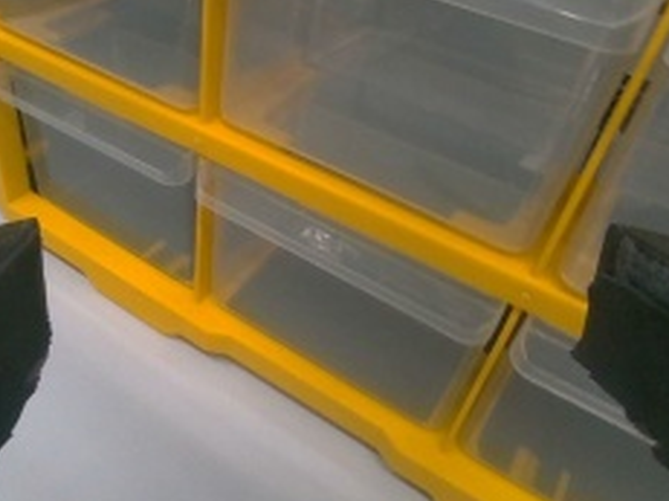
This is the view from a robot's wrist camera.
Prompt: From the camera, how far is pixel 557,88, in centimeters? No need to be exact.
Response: 16

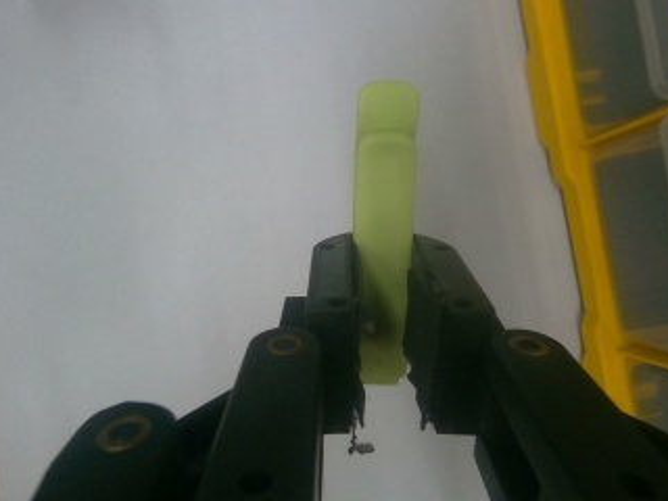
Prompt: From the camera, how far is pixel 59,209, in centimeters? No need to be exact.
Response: 26

